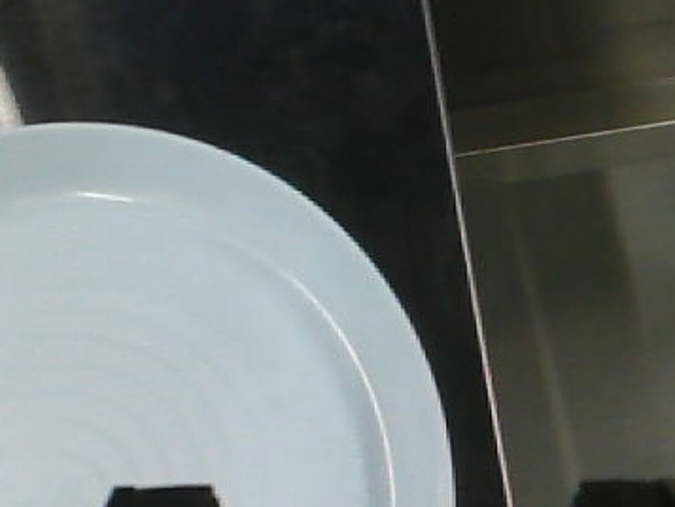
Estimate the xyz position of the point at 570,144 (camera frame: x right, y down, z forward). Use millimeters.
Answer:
(173, -81, 695)

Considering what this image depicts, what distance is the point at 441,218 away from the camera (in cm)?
23.5

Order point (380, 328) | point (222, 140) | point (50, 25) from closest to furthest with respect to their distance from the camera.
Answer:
point (380, 328), point (222, 140), point (50, 25)

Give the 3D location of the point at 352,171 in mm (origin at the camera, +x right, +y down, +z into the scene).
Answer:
(4, -21, 245)

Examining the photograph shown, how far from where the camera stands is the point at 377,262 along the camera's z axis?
0.232 metres

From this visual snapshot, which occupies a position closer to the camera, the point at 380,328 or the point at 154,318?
the point at 380,328

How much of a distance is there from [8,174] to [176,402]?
0.072m

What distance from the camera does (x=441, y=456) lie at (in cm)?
19.5

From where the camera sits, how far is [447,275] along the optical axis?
22.8 cm

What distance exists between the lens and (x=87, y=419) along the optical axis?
222mm

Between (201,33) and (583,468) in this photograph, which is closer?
(201,33)

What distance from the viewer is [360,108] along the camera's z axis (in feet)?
0.829

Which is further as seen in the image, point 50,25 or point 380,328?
point 50,25

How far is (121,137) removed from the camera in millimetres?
235

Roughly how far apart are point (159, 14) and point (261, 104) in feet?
0.149

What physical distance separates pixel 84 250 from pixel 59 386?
0.035 metres

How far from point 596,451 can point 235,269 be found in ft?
2.859

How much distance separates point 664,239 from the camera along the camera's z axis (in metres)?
1.111

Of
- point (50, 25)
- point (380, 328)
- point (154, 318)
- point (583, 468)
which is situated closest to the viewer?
point (380, 328)

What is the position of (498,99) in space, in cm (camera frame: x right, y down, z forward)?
(12.6, -12.1, 73.5)

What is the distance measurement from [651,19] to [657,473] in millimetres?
503

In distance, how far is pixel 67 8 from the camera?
0.281 m

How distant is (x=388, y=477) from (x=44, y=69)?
0.506 feet
